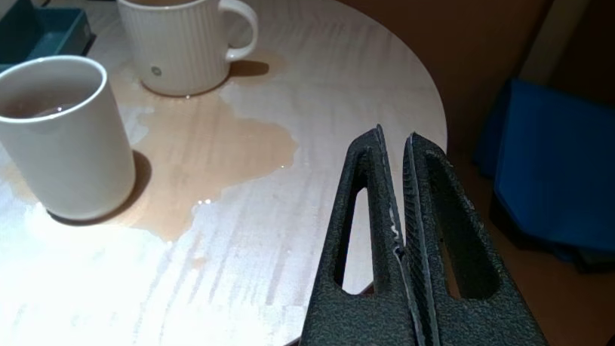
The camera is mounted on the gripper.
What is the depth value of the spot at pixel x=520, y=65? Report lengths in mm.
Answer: 772 millimeters
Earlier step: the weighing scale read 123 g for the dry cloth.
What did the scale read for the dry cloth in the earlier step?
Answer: 123 g
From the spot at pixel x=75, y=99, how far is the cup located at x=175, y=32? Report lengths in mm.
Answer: 112 millimeters
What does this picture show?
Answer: A black gripper reaches over a round, pale table where brownish liquid has spilled around two light-coloured drinking vessels.
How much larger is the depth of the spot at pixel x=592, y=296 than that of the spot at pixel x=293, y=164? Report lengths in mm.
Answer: 194 millimeters
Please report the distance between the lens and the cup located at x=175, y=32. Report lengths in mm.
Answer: 439 millimeters
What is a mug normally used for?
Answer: Drinking hot beverages
